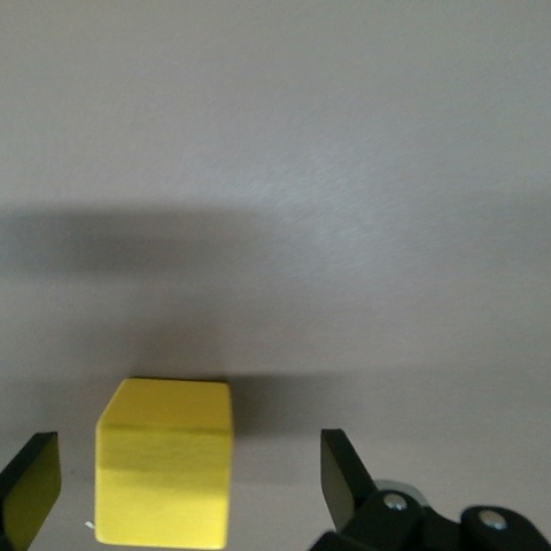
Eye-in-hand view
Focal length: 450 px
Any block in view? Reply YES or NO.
YES.
